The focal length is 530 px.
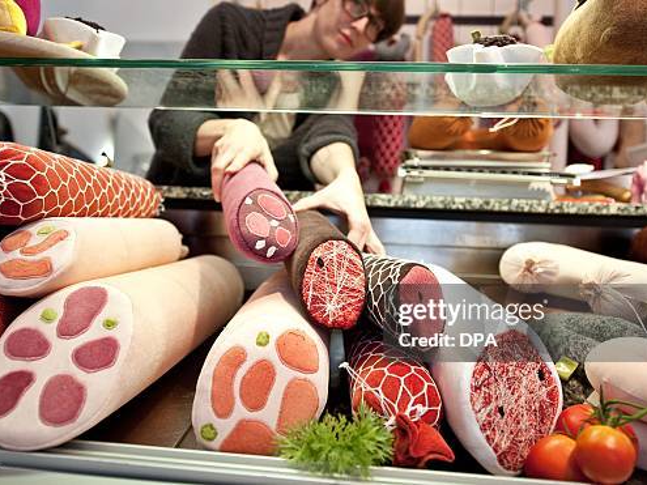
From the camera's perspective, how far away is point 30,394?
58 cm

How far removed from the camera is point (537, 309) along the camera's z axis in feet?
2.15

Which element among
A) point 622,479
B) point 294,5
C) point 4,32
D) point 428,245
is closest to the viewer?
point 622,479

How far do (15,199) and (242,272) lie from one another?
68 centimetres

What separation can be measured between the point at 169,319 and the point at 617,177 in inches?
47.8

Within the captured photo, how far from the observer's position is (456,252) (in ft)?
4.21

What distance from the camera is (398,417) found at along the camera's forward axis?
611mm

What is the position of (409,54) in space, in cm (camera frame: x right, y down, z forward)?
(38, -82, 231)

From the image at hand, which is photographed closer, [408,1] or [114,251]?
[114,251]

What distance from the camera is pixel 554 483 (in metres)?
0.56

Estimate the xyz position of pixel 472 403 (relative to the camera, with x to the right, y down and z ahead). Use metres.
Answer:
(0.16, 0.18, 0.58)

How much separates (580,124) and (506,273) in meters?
1.24

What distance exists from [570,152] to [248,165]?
1.72 meters

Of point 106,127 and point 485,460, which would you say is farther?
point 106,127

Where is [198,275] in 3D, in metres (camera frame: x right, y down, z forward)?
(-0.23, 0.06, 0.96)

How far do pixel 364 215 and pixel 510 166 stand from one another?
49cm

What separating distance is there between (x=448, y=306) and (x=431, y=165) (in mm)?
761

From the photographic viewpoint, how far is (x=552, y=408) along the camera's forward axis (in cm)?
61

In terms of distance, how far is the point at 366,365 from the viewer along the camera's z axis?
67 cm

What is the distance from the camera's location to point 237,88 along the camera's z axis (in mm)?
759

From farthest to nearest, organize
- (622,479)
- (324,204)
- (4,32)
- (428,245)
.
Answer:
(428,245)
(324,204)
(4,32)
(622,479)

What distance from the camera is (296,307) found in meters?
0.72

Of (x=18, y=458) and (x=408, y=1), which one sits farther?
(x=408, y=1)
